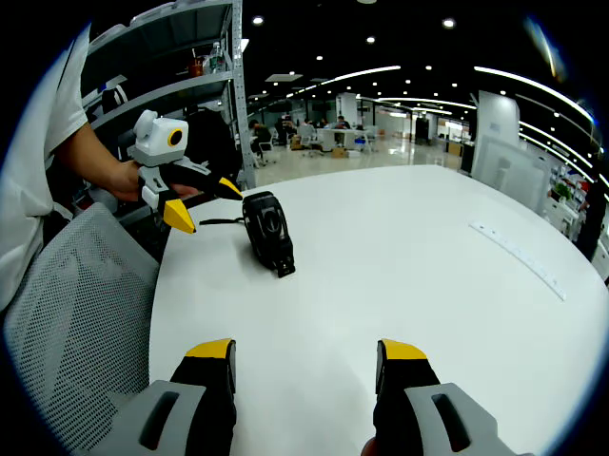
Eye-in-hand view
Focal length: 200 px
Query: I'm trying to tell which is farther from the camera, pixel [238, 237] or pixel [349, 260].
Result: Pixel [238, 237].
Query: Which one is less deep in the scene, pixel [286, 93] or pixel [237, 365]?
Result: Pixel [237, 365].
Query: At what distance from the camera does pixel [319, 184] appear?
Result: Roughly 57.1 centimetres.
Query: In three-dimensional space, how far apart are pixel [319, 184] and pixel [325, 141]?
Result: Roughly 457.6 centimetres.
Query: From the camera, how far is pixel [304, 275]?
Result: Roughly 25.6 centimetres.
